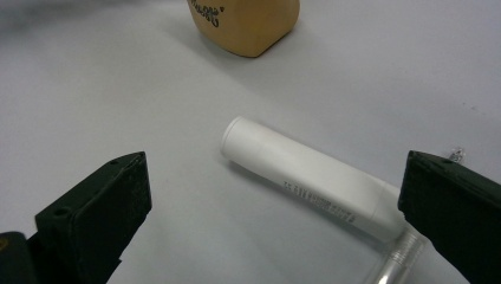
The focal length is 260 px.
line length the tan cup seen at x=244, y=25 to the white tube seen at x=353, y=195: 12.1 centimeters.
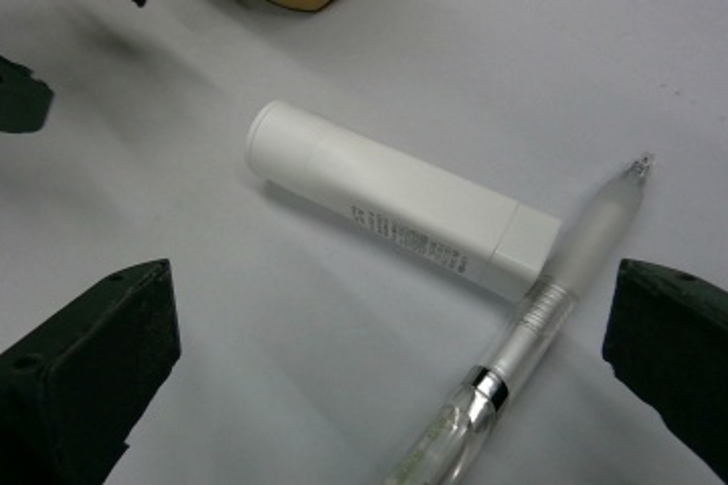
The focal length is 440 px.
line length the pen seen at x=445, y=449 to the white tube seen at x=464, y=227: 5.1 centimeters.
